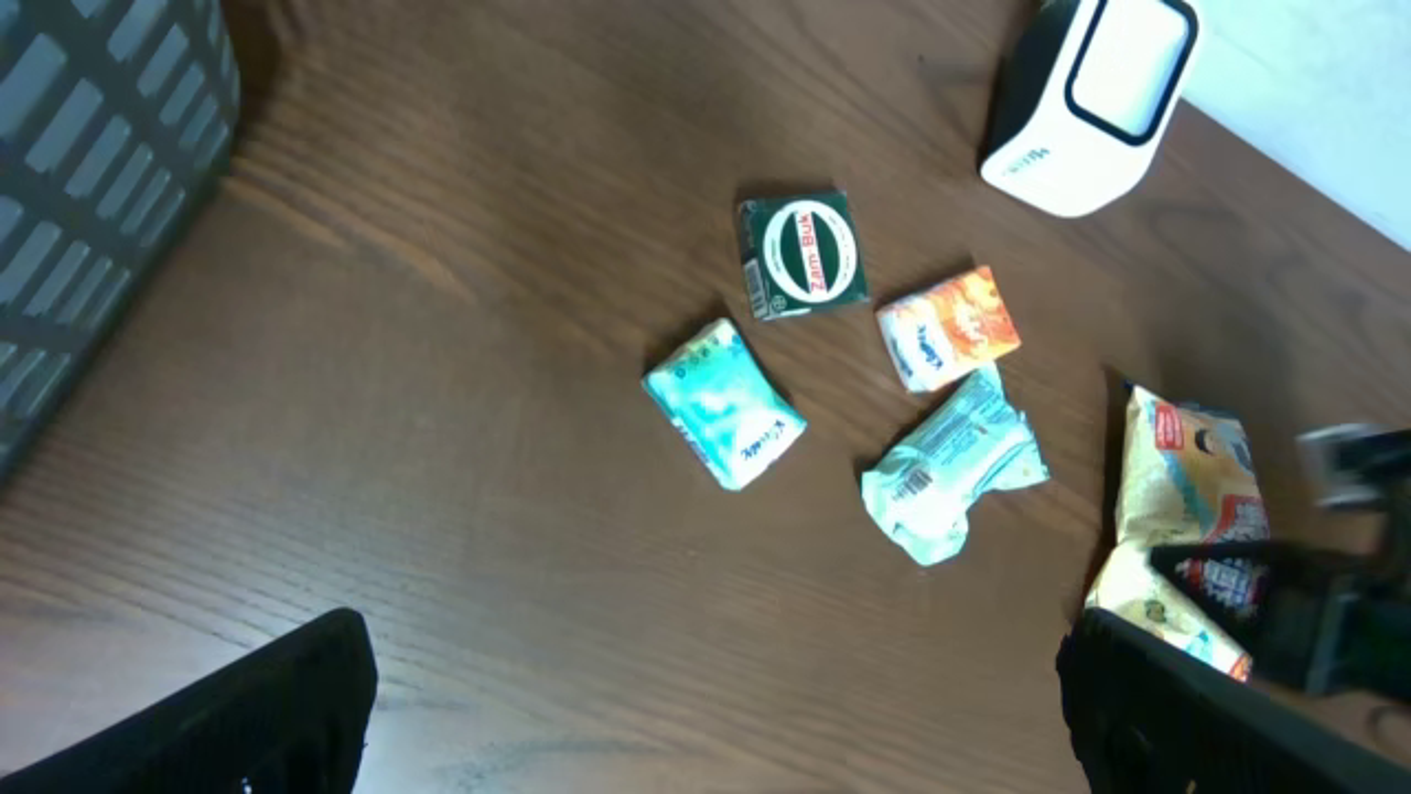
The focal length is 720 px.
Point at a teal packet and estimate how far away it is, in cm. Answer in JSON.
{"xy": [713, 393], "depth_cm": 35.5}
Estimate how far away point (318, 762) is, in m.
0.08
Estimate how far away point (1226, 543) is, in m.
0.39
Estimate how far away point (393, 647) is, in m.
0.33
